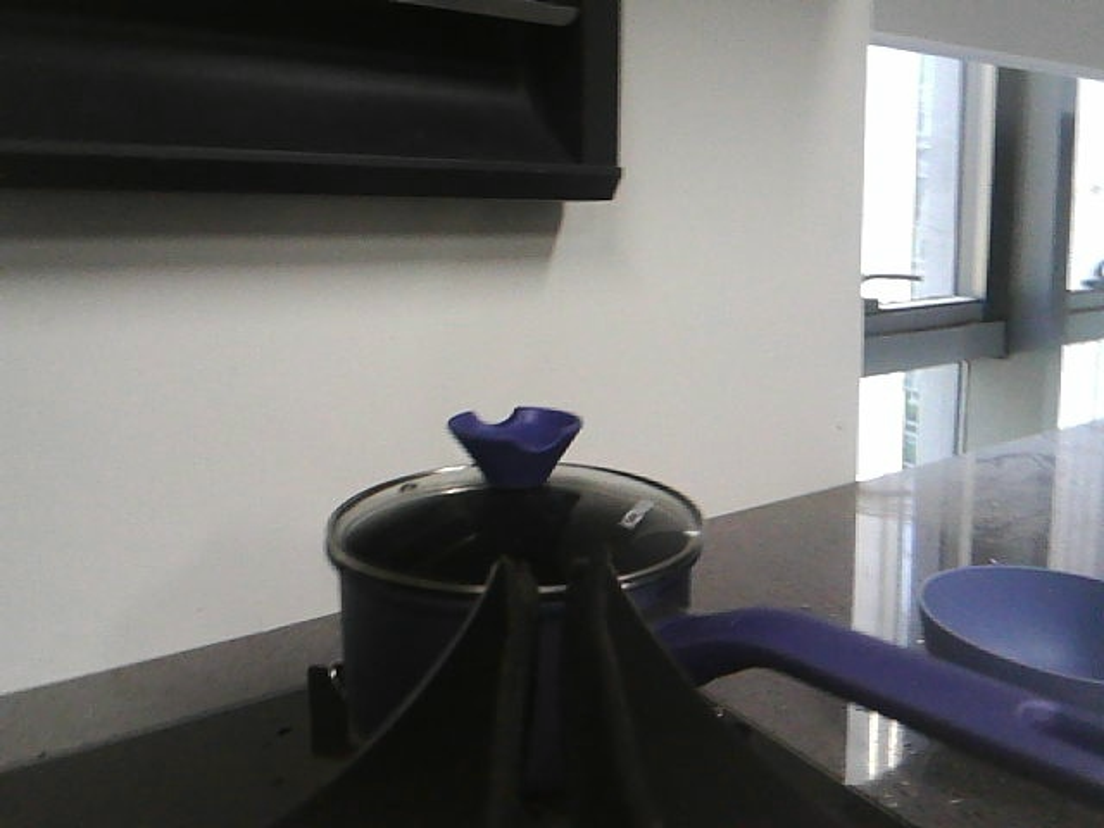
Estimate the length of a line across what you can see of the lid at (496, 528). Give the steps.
Real size ≈ 16.2 cm
Opposite edges: (328, 528), (699, 528)
Size in pixels = 699 − 328 = 371 px
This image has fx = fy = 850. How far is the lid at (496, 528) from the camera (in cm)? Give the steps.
Depth = focal length × real size ÷ size in pixels = 850 × 16.2 ÷ 371 = 37.1 cm
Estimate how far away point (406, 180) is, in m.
0.54
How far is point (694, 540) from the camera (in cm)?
35.5
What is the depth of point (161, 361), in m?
0.54
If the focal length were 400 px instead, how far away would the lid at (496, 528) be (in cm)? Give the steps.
Depth = focal length × real size ÷ size in pixels = 400 × 16.2 ÷ 371 = 17.5 cm
